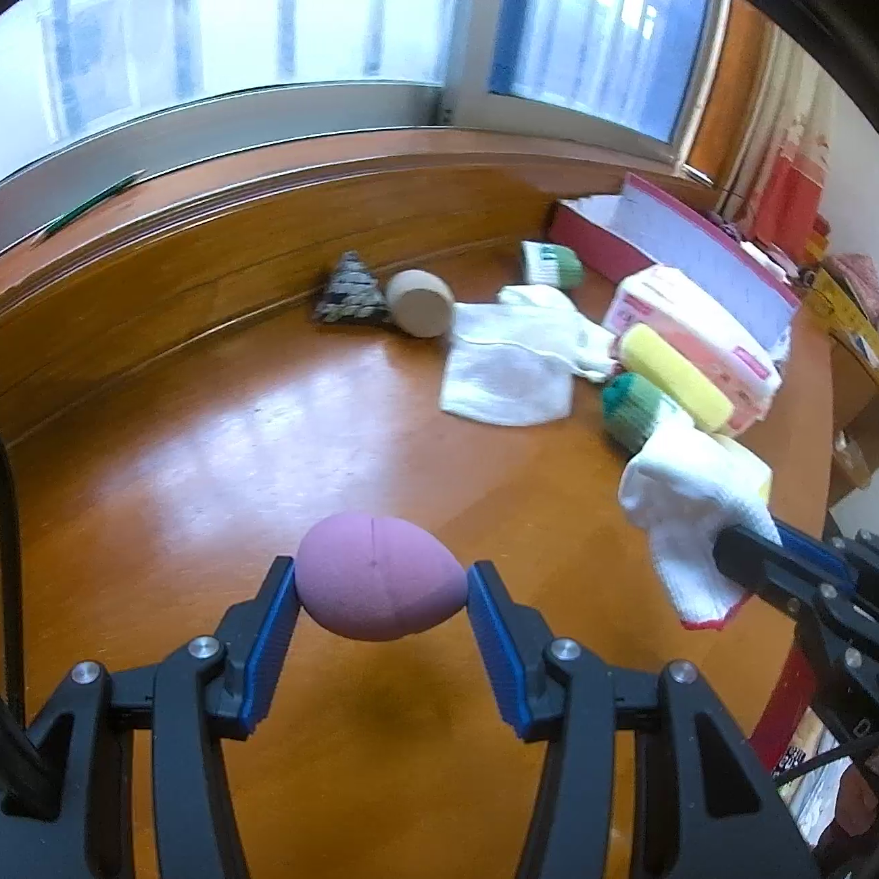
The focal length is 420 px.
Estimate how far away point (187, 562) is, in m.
0.171
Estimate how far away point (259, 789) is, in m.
0.121
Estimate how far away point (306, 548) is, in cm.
10.7
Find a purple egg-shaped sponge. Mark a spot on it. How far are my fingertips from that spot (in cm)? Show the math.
Where the fingertips would meet: pixel (380, 570), depth ~ 13.1 cm
Purple egg-shaped sponge: pixel (372, 578), depth ~ 9.9 cm
Ahead = object depth - fingertip depth = 9.9 - 13.1 = -3.2 cm
Right of the fingertips ~ -0.2 cm
Down from the fingertips ~ -0.6 cm
Total distance = sqrt(ahead**2 + right**2 + down**2) = sqrt((-3.2)**2 + (-0.2)**2 + (-0.6)**2) = 3.3 cm
